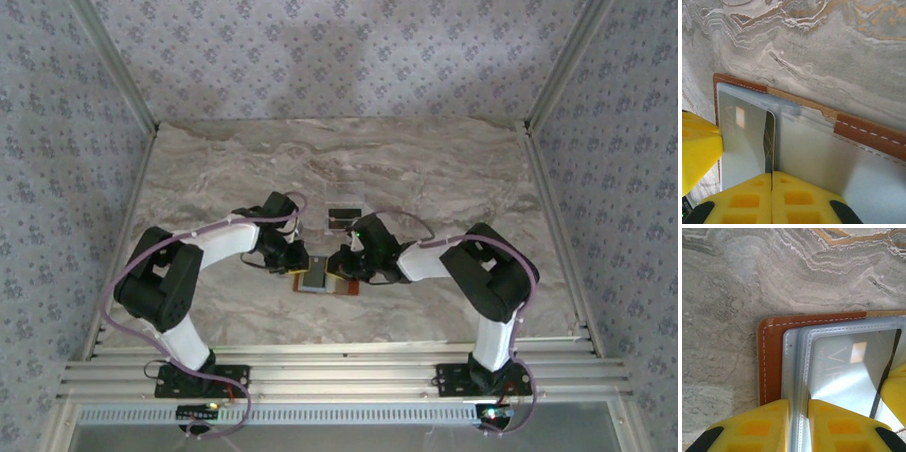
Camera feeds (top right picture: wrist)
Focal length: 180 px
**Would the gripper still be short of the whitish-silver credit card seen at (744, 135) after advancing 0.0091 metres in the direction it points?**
Yes

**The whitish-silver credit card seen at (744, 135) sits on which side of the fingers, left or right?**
The whitish-silver credit card seen at (744, 135)? left.

